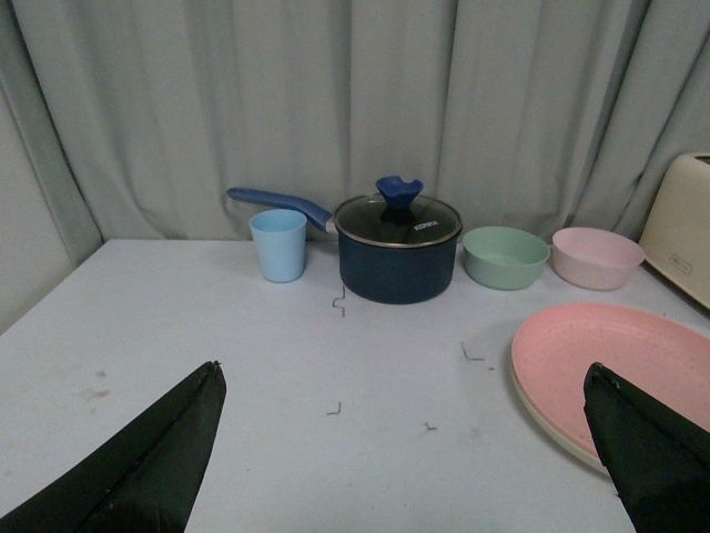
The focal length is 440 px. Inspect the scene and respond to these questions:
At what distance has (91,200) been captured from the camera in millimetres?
672

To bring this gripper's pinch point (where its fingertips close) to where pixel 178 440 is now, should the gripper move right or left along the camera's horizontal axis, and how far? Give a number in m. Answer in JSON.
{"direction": "left", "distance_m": 0.041}

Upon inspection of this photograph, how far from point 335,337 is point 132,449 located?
1.482 ft

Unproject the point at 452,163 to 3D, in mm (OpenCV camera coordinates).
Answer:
(137, -154, 624)

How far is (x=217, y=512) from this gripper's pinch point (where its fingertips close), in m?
0.31

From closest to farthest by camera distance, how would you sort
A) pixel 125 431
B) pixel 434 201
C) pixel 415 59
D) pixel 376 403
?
pixel 125 431 → pixel 376 403 → pixel 415 59 → pixel 434 201

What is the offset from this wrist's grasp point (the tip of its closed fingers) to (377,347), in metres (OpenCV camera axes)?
(0.017, 0.063, 0.403)

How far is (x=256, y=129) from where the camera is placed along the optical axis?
596 millimetres

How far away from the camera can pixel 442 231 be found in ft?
1.81

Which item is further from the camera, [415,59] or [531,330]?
[415,59]

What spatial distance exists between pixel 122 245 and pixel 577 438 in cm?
68.2

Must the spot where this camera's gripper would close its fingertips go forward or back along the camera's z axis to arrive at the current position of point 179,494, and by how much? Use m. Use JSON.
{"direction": "back", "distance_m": 0.020}

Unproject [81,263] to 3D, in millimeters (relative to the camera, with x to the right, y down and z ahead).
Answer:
(-416, -14, 669)

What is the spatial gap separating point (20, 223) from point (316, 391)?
445 millimetres

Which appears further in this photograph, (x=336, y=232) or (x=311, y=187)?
(x=311, y=187)

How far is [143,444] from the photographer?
0.237 feet

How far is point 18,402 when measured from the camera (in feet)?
1.43

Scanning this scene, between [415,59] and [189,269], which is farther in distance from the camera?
[189,269]

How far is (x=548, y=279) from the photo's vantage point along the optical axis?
2.067 ft

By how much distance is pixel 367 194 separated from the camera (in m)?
0.64

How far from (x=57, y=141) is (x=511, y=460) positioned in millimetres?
688

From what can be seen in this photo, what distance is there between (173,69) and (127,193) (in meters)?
0.21

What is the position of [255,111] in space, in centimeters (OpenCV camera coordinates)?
(-13.0, -21.3, 58.2)

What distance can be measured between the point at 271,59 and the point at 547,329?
0.46m

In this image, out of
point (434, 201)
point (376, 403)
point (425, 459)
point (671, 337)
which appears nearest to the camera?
point (425, 459)

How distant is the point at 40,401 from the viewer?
0.44m

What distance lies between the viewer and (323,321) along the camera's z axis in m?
0.55
